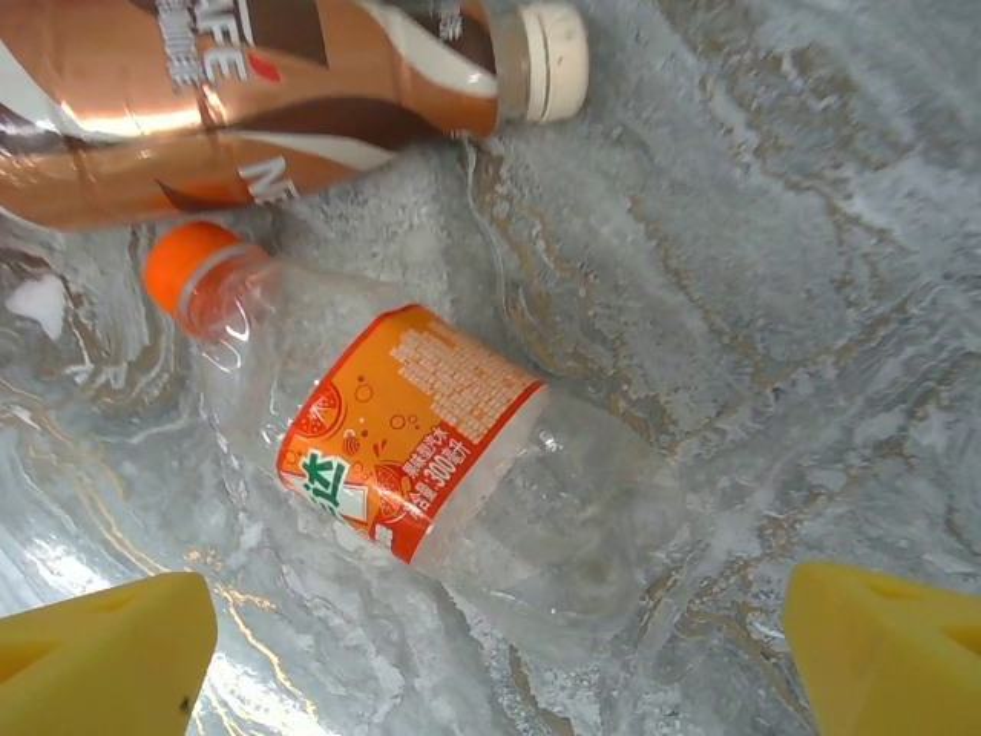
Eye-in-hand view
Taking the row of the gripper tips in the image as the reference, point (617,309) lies above it.
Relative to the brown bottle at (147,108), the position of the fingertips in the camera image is lower.
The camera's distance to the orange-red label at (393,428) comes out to 13.5 centimetres.
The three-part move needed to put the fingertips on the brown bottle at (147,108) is 8.3 centimetres to the left, 6.8 centimetres up and 8.6 centimetres forward.
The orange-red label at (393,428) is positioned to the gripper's left.
